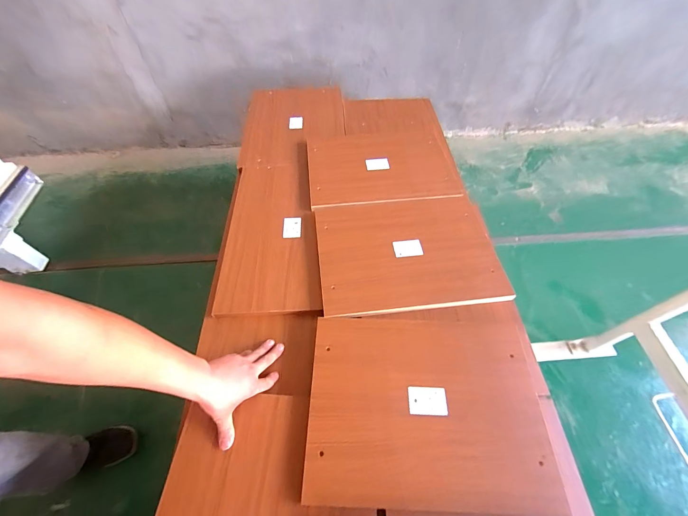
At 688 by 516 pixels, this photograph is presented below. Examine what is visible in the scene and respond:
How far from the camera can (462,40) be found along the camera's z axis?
145.3cm

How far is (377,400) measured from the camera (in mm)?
513

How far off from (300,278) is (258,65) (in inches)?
50.11

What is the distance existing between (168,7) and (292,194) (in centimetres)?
111.6

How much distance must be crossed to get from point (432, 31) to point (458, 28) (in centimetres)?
12.6

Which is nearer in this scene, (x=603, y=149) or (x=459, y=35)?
(x=459, y=35)

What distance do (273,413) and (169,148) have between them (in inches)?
69.86

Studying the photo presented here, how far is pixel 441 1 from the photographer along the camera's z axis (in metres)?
1.34

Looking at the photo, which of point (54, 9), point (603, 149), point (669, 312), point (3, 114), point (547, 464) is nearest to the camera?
point (547, 464)

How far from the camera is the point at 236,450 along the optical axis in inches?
19.18

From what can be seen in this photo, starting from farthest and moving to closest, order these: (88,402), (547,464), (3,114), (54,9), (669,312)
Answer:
1. (3,114)
2. (54,9)
3. (88,402)
4. (669,312)
5. (547,464)

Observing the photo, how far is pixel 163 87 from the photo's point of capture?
146.8 cm

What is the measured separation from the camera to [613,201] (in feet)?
5.22

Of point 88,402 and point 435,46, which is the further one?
point 435,46

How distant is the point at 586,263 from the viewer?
1.39 m

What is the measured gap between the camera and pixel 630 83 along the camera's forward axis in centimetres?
179.9

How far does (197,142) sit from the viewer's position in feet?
5.68

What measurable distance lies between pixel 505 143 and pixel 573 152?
414mm

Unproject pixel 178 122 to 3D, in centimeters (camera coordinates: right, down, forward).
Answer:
(-87.0, -71.5, 161.0)

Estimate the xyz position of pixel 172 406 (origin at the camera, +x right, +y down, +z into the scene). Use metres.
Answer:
(-0.572, 0.496, 1.020)

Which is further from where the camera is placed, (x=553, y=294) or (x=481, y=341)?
(x=553, y=294)

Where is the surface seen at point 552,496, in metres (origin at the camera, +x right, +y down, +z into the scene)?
(0.302, 0.346, 0.444)

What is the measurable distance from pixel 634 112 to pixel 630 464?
2042mm
